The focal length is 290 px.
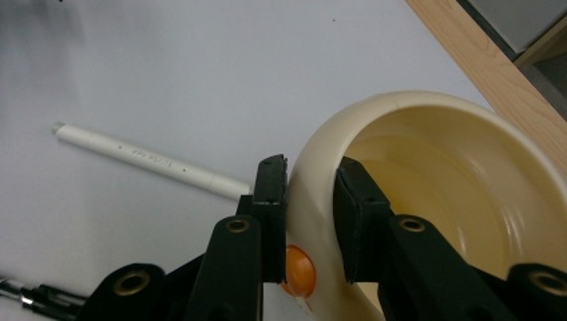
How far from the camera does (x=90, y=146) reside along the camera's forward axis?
0.651 ft

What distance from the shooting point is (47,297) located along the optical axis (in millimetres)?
159

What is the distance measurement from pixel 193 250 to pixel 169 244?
0.63 inches

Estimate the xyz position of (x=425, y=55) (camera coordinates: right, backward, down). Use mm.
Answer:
(142, -288, -104)

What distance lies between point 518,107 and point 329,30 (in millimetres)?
213

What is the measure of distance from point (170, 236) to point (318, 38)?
0.220 m

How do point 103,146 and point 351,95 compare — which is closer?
point 103,146

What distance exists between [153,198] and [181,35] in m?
0.154

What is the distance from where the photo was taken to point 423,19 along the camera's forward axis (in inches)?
13.49

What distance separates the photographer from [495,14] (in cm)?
115.5

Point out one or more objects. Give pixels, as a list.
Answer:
- cream bowl (427,201)

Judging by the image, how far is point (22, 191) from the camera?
18.8 cm

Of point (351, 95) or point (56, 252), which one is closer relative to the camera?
point (56, 252)

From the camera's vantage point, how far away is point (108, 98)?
226 millimetres

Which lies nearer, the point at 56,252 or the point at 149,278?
the point at 149,278

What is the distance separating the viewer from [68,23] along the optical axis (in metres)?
0.253

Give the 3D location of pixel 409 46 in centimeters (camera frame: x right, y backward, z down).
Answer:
(12.8, -29.1, -11.5)

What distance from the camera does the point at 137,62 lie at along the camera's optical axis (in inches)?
9.59
